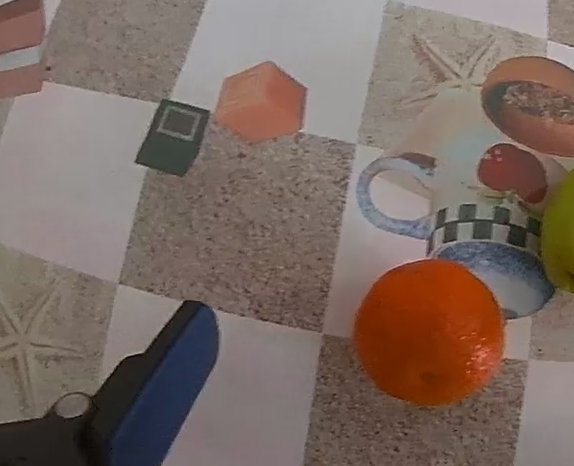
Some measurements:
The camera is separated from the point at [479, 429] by 13.5 cm.
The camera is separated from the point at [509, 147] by 15.3 cm.
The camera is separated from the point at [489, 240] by 14.7 cm.
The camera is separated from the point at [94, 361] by 14.5 cm.
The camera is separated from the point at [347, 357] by 14.2 cm.
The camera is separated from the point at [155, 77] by 16.2 cm.
